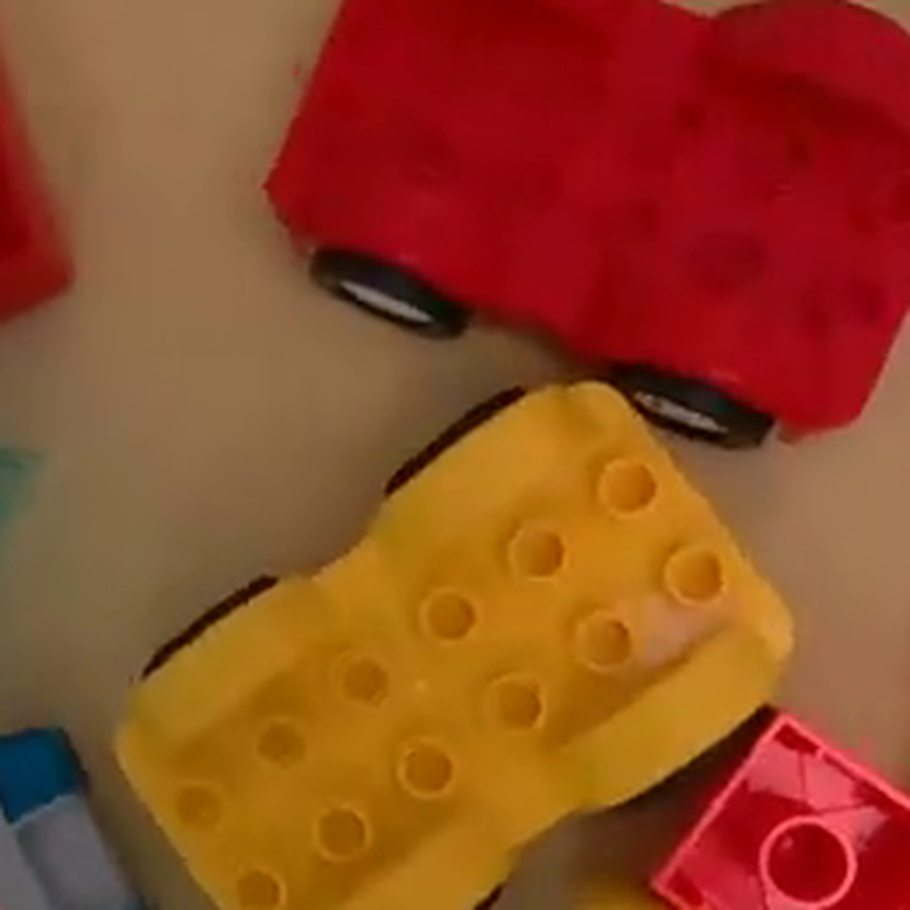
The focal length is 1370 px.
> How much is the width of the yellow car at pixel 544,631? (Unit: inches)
I'd put it at 2.0 in.
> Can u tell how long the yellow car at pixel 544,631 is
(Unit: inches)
Probably 3.7 in.
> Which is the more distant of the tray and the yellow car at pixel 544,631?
That would be the tray.
